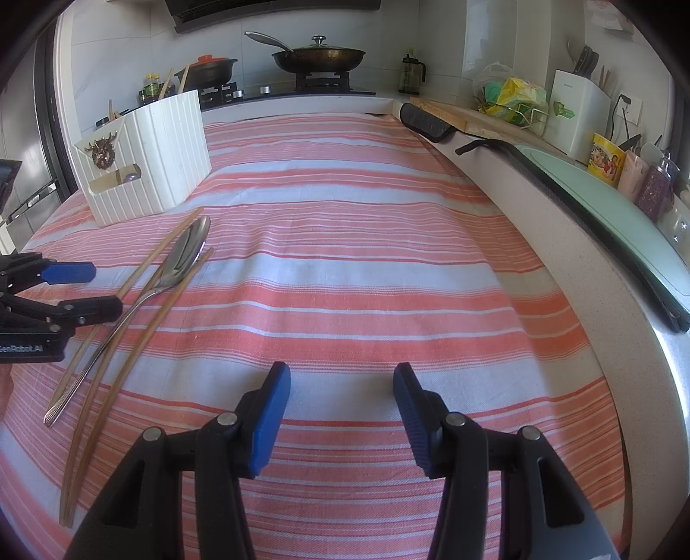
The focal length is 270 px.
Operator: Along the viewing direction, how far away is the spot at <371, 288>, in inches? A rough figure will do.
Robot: 6 inches
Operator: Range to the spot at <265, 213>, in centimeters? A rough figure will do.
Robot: 22 centimeters
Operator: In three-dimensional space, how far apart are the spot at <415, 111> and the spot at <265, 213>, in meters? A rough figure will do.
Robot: 0.39 meters
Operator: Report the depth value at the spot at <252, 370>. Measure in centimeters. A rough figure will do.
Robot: 12 centimeters
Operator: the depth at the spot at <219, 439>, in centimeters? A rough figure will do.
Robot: 6 centimeters
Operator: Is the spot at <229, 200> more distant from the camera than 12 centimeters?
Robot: yes
